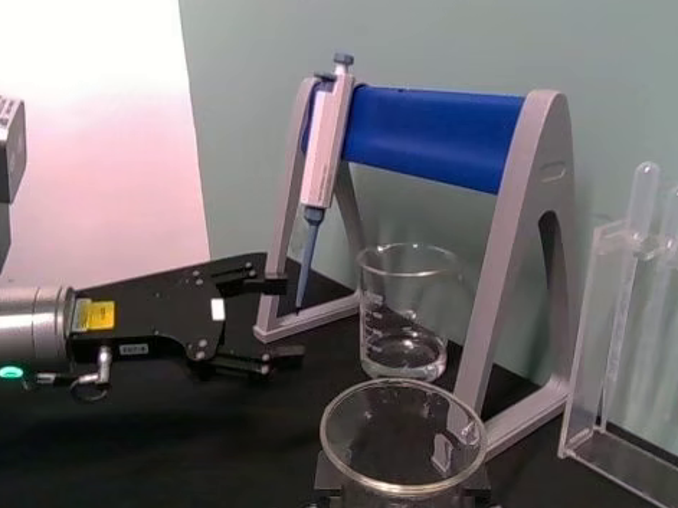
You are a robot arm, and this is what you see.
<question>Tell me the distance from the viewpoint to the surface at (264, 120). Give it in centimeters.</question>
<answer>85.4 cm</answer>
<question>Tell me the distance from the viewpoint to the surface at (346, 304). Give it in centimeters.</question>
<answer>68.5 cm</answer>
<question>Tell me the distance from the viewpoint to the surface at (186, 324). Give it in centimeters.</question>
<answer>38.2 cm</answer>
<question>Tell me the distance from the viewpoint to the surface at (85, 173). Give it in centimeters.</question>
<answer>99.3 cm</answer>
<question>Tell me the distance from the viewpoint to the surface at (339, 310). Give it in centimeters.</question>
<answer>67.1 cm</answer>
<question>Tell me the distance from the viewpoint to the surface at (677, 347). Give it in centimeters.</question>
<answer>40.2 cm</answer>
